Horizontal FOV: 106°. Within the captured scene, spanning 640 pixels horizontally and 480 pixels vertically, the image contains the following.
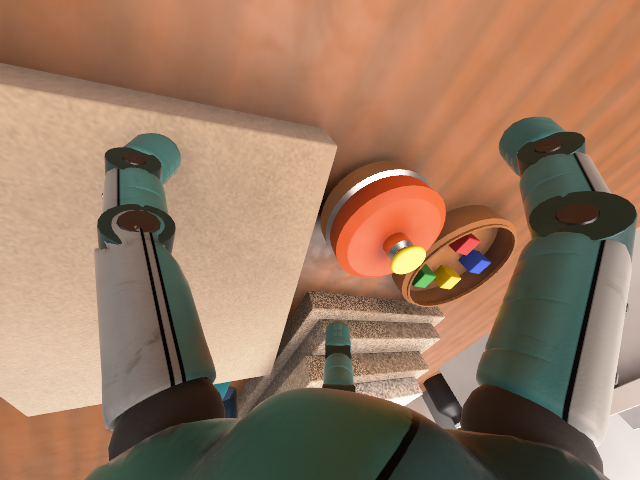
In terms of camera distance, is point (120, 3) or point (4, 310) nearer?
point (120, 3)

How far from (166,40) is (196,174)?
3.01 inches

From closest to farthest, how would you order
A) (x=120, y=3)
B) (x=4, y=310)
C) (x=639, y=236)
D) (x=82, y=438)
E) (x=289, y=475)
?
1. (x=289, y=475)
2. (x=120, y=3)
3. (x=4, y=310)
4. (x=82, y=438)
5. (x=639, y=236)

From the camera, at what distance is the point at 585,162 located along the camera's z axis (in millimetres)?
70

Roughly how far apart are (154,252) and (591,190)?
0.380 ft

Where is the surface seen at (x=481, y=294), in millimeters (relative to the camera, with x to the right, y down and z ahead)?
(329, 111, 497)

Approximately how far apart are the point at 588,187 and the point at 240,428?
9.5cm

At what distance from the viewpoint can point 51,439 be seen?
1.350 feet

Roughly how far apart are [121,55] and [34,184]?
88 mm

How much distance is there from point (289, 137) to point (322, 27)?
0.242ft

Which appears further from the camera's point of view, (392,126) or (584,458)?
(392,126)

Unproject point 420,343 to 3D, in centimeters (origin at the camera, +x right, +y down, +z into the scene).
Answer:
(17.0, 17.5, 41.2)

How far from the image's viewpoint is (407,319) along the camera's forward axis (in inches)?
16.07

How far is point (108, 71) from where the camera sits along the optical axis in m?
0.144

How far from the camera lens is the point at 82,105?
0.397ft

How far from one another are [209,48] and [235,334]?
266 millimetres

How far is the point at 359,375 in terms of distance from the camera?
1.110 ft

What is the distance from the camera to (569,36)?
8.02 inches

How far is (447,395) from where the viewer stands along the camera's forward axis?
1.546m

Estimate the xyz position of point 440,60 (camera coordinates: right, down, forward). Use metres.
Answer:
(0.093, -0.139, 0.189)

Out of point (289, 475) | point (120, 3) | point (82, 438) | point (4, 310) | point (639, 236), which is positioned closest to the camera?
point (289, 475)

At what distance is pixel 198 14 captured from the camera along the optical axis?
13.9 cm

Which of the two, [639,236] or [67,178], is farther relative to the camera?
[639,236]
